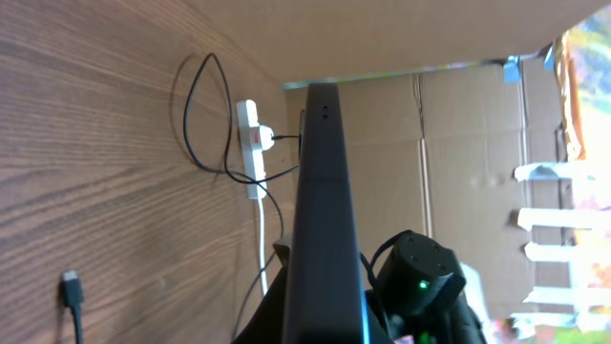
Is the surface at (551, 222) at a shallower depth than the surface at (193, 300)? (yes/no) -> No
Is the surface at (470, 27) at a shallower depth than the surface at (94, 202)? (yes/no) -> No
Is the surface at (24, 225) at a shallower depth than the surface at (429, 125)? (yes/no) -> Yes
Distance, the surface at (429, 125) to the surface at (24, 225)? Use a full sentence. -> The distance of the surface at (429, 125) from the surface at (24, 225) is about 1.01 m.
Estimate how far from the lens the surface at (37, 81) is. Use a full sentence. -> Seen from the camera, the surface at (37, 81) lies at a depth of 0.24 m.
